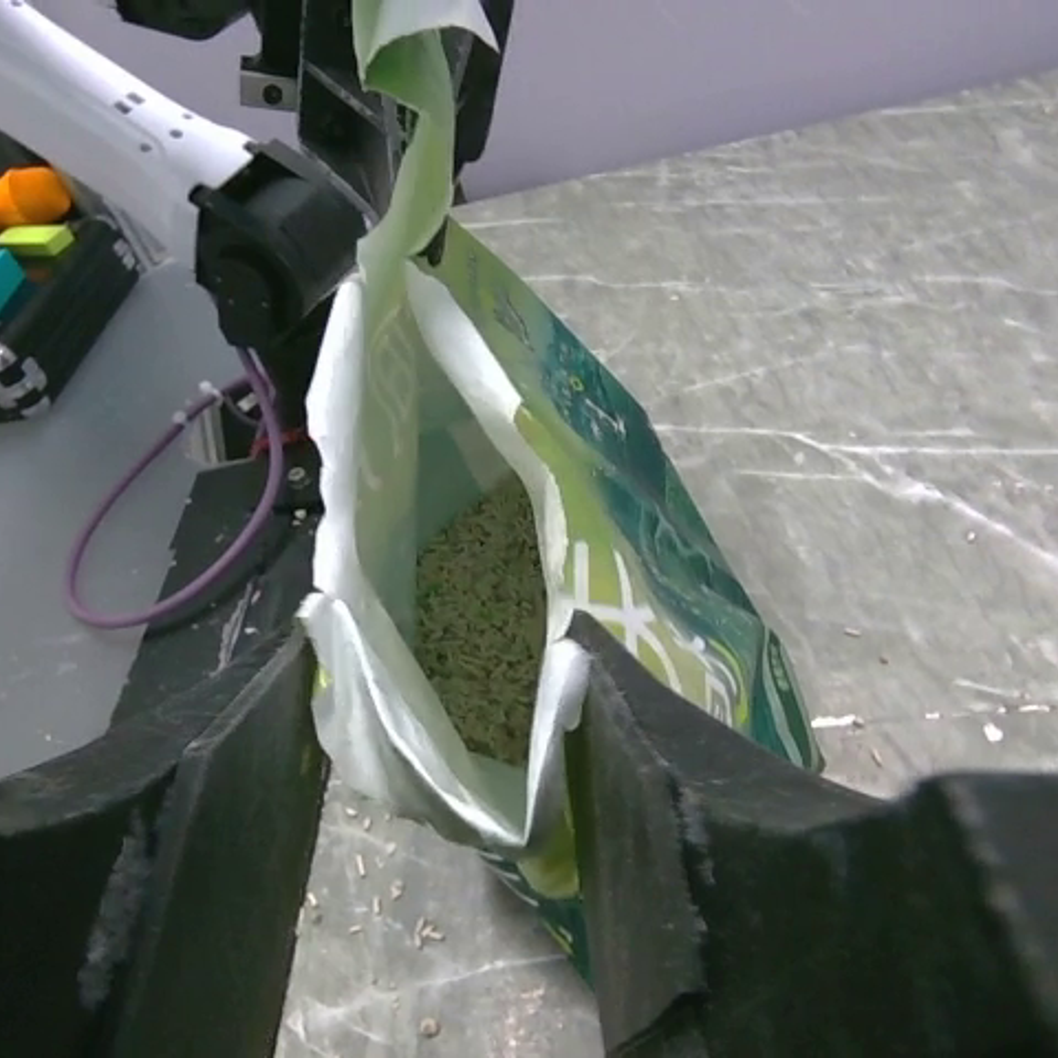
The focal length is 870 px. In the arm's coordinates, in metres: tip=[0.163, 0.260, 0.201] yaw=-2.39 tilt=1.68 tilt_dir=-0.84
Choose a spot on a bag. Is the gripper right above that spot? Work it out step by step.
Bag: at (411, 347)
Where the gripper would land: (611, 999)
Offset right in the picture ≈ -0.001 m
Offset up in the picture ≈ 0.050 m
Picture right, in the arm's axes = (cos(yaw), sin(yaw)) = (cos(-2.39), sin(-2.39)) = (-0.731, -0.683)
Picture up, in the arm's axes = (-sin(yaw), cos(yaw)) = (0.683, -0.731)
Move = offset right · picture right + offset up · picture up = -0.001 · (-0.731, -0.683) + 0.050 · (0.683, -0.731) = (0.035, -0.036) m
Goal = tip + move = (0.163, 0.260) + (0.035, -0.036) = (0.198, 0.224) m
Distance to move = √(0.035² + (-0.036)²) = 0.050 m
Lined up (within 0.02 m)? 0.050 ≥ 0.02, so no
